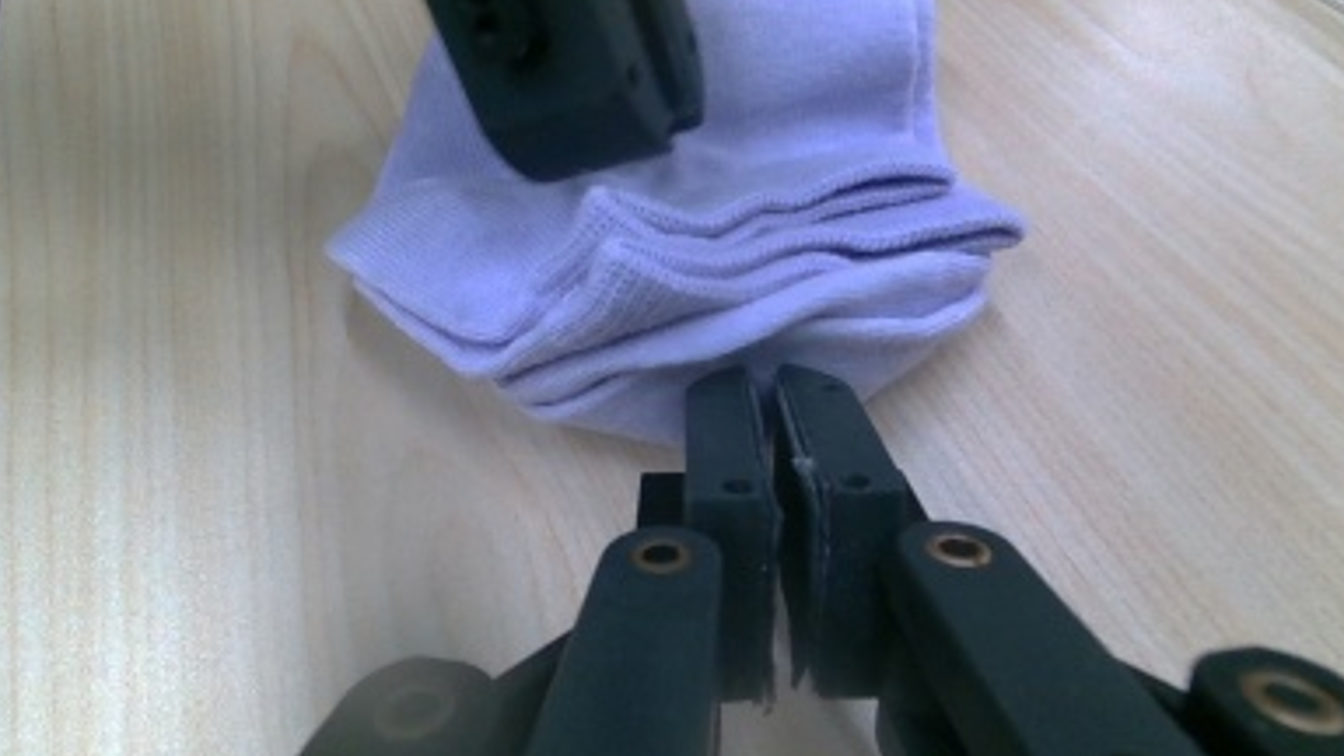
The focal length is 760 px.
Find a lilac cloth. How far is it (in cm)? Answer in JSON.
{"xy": [785, 243], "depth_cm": 9.5}
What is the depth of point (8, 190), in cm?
16.3
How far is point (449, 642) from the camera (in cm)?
10.5
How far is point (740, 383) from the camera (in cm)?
9.2
